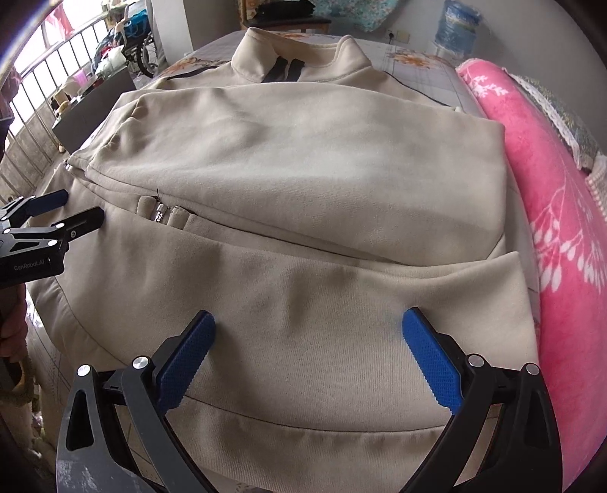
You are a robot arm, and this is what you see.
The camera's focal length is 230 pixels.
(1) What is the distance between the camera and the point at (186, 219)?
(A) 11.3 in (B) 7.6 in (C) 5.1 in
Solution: C
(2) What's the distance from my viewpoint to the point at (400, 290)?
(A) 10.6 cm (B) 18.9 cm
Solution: A
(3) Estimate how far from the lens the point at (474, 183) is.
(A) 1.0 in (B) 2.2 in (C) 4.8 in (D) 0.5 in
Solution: C
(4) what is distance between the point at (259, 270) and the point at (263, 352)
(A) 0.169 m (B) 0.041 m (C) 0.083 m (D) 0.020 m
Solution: B
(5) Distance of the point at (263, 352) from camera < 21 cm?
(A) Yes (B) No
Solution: A
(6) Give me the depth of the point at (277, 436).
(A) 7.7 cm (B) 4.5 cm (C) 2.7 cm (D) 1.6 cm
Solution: A
